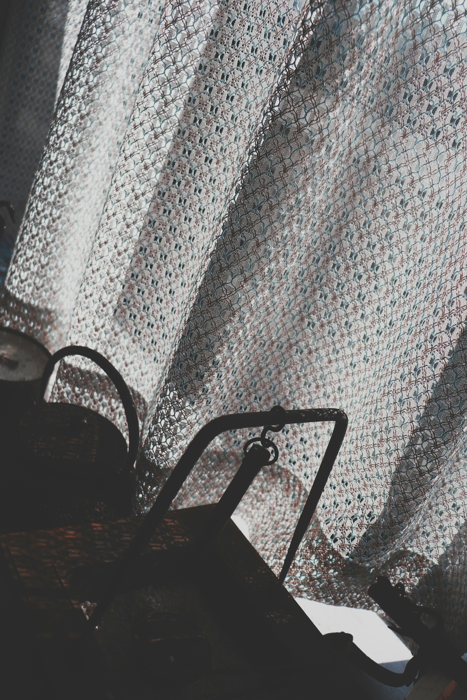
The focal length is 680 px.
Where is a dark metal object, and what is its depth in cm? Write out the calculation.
Location: (192, 460)
Endpoints: (89, 622), (343, 412)
Size in pixels = sqrt((343 - 89)^2 + (622 - 412)^2) = 330 px
True size ≈ 20.3 cm
Depth = focal length * true size / size in pixels = 680 * 20.3 / 330 = 41.8 cm
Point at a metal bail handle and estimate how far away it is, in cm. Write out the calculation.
Location: (118, 386)
Endpoints: (63, 348), (138, 444)
Size in pixels = sqrt((138 - 63)^2 + (444 - 348)^2) = 122 px
True size ≈ 10.8 cm
Depth = focal length * true size / size in pixels = 680 * 10.8 / 122 = 60.2 cm
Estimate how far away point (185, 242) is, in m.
0.73
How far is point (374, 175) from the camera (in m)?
0.57
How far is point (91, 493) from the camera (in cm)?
57.5
